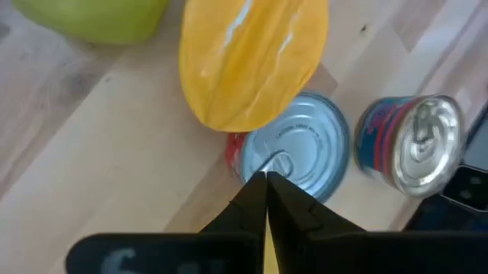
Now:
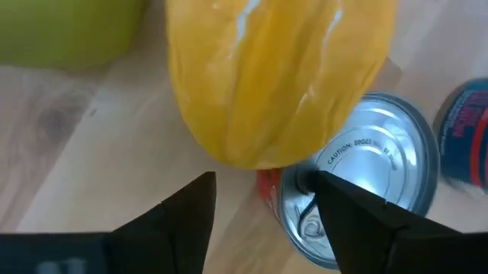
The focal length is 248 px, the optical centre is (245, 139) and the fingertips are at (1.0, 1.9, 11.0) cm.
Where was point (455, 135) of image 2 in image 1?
[367, 133]
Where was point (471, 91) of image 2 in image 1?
[381, 104]
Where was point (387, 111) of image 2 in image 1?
[319, 107]
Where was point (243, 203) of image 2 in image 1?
[212, 166]
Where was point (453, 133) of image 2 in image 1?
[366, 132]
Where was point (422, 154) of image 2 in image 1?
[341, 141]
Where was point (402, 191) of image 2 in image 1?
[326, 166]
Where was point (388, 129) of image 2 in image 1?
[319, 120]
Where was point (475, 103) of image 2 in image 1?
[381, 111]
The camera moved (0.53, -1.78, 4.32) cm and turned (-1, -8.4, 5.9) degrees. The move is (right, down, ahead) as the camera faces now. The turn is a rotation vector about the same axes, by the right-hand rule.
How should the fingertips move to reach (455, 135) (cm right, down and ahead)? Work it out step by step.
Same point in image 1: (367, 133)
Lens distortion: small
With the camera's turn undone = (367, 133) rotated by (1, 8.4, -5.9) degrees = (414, 112)
Shift in x = 414 - 455 = -41 px
Pixels from centre = 414 - 245 = 169 px
Depth = (focal length · move right - pixels from centre · move ahead) / shift = (248 · 0.53 - 169 · 4.32) / (-41) = (131.44 - 730.08) / (-41) = -598.64 / (-41) = 14.6 cm
Right of the camera = (x - centre x) · depth / focal length = (455 - 245) · 14.6 / 248 = 12.4 cm
Down from the camera = (y - centre y) · depth / focal length = (135 - 139) · 14.6 / 248 = -0.2 cm
Offset = (right, down, depth) - fingertips = (12.4, -0.2, 14.6) - (1.0, 1.9, 11.0) = (11.4, -2.1, 3.6) cm
Would closing now pinch that exact spot? no
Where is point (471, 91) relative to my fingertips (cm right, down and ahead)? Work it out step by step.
Same point in image 1: (381, 104)
Lens distortion: small
With the camera's turn undone = (381, 104) rotated by (1, 8.4, -5.9) degrees = (428, 79)
Shift in x = 428 - 471 = -43 px
Pixels from centre = 428 - 245 = 183 px
Depth = (focal length · move right - pixels from centre · move ahead) / shift = (248 · 0.53 - 183 · 4.32) / (-43) = (131.44 - 790.56) / (-43) = -659.12 / (-43) = 15.3 cm
Right of the camera ≈ 14.1 cm
Down from the camera ≈ -3.0 cm
Offset = (right, down, depth) - fingertips = (14.1, -3.0, 15.3) - (1.0, 1.9, 11.0) = (13.1, -4.9, 4.3) cm
Would closing now pinch that exact spot? no
